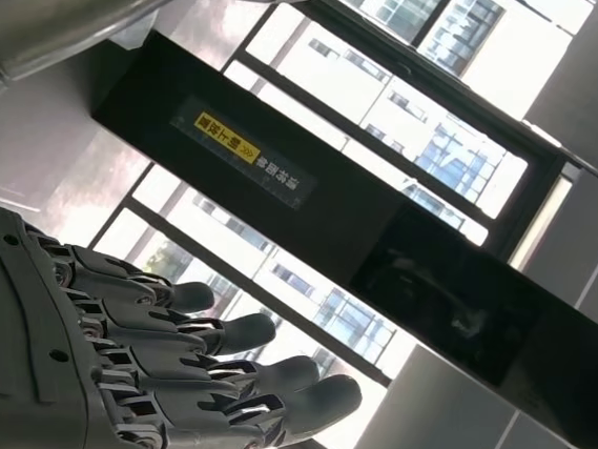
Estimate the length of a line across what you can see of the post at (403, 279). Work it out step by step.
True span ≈ 13.9 cm
Edges: (382, 314), (440, 219)
Span in the image = √((440 - 382)² + (314 - 219)²) = 111 px
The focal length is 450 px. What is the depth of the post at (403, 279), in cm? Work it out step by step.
Distance = focal length · true span / span in the image = 450 · 13.9 / 111 = 56.4 cm
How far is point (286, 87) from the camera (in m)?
2.671
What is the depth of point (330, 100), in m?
2.634
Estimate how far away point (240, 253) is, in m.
2.399
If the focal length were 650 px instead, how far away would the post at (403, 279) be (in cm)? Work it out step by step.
Distance = focal length · true span / span in the image = 650 · 13.9 / 111 = 81.4 cm
